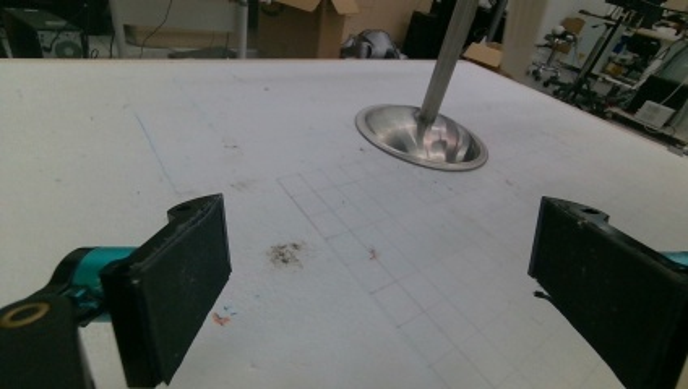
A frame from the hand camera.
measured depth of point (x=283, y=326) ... 17.4 cm
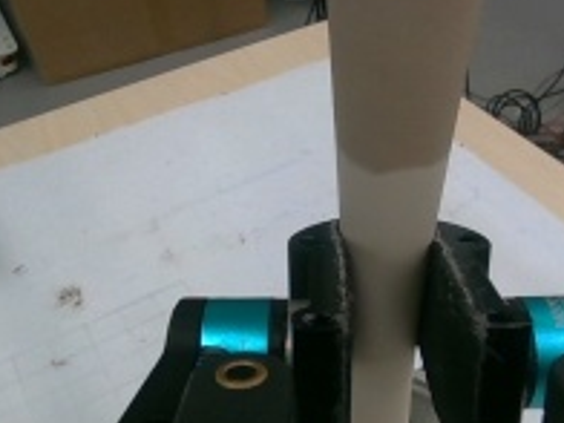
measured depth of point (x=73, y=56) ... 202.9 cm
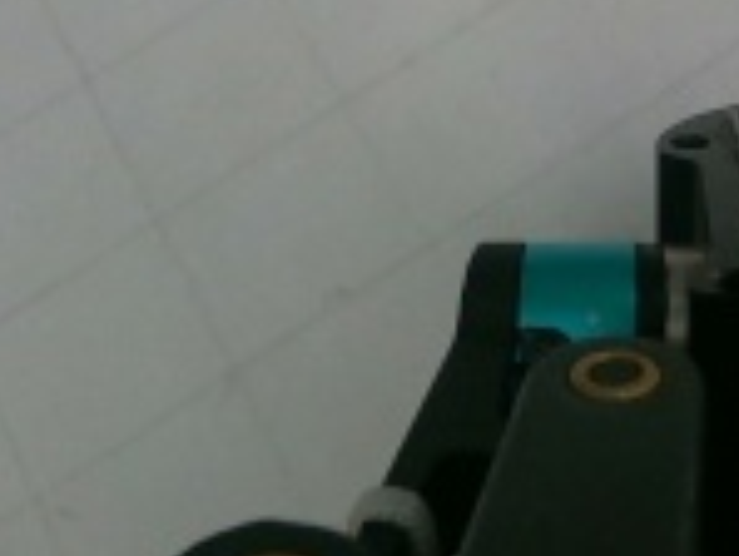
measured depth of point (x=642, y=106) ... 11.2 cm
